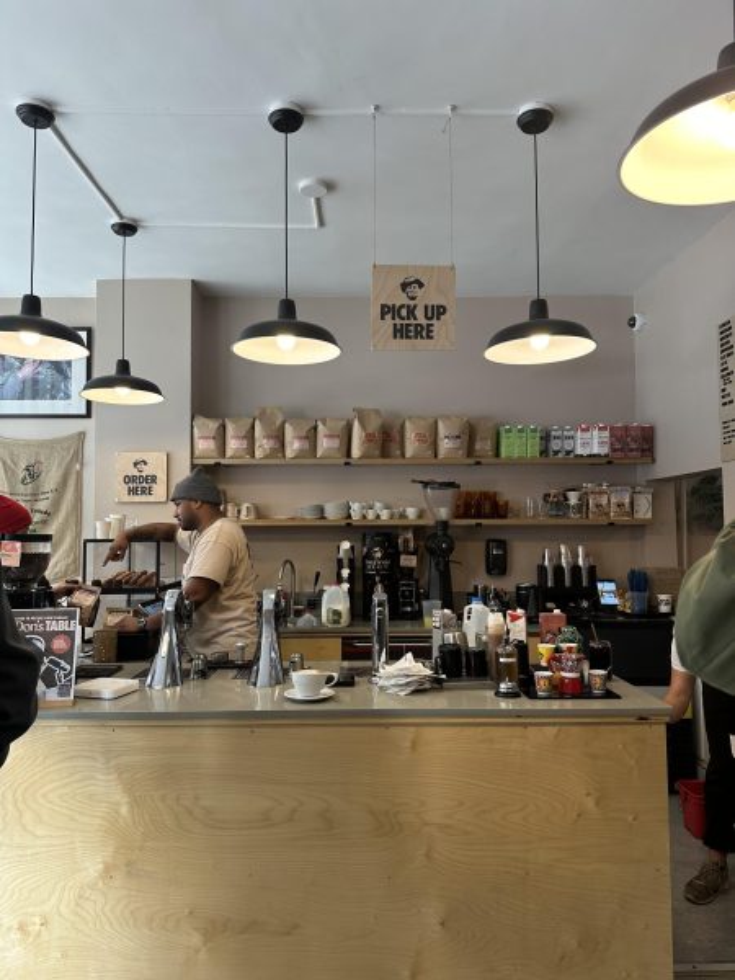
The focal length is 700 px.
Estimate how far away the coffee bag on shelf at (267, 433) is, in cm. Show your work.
Edge pixels: (268, 407), (268, 460)
True span ≈ 37.1 cm
Span in the image = 460 - 407 = 53 px
Distance from the camera = focal length * true span / span in the image = 700 * 37.1 / 53 = 490.0 cm
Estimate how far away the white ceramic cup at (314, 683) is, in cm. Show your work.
Edge pixels: (290, 679), (337, 679)
True span ≈ 15.3 cm
Span in the image = 337 - 290 = 47 px
Distance from the camera = focal length * true span / span in the image = 700 * 15.3 / 47 = 227.9 cm
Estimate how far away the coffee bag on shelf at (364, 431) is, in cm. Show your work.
Edge pixels: (367, 408), (365, 460)
True span ≈ 36.3 cm
Span in the image = sqrt((367 - 365)^2 + (460 - 408)^2) = 52 px
Distance from the camera = focal length * true span / span in the image = 700 * 36.3 / 52 = 488.7 cm
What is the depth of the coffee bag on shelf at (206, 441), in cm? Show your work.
Edge pixels: (208, 417), (208, 461)
True span ≈ 30.6 cm
Span in the image = 461 - 417 = 44 px
Distance from the camera = focal length * true span / span in the image = 700 * 30.6 / 44 = 486.8 cm
